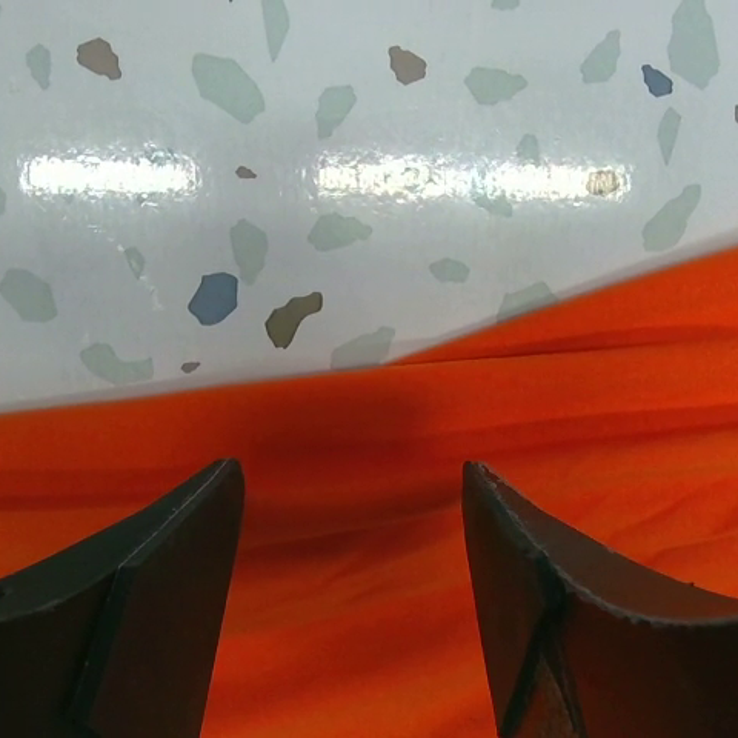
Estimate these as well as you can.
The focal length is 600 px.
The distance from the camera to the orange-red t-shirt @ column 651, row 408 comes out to 186 mm.
